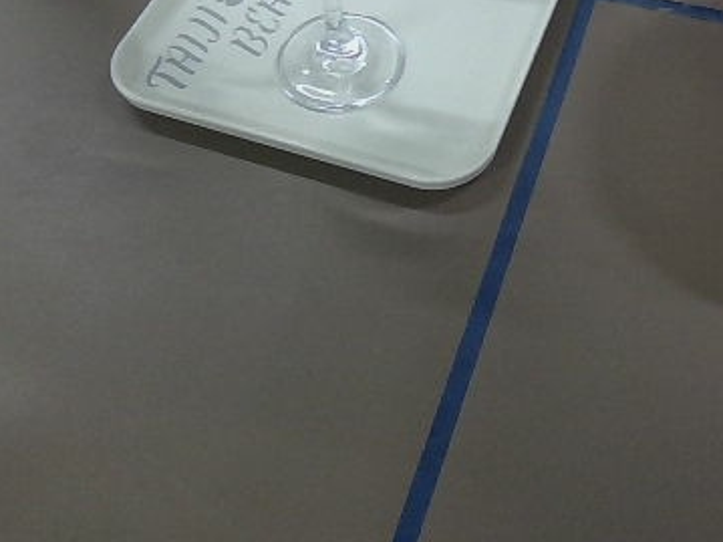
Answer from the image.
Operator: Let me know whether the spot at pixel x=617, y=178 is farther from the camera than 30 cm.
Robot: yes
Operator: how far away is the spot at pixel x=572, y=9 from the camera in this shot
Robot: 51.9 cm
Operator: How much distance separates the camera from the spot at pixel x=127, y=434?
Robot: 42.8 cm
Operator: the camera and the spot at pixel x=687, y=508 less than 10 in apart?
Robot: no
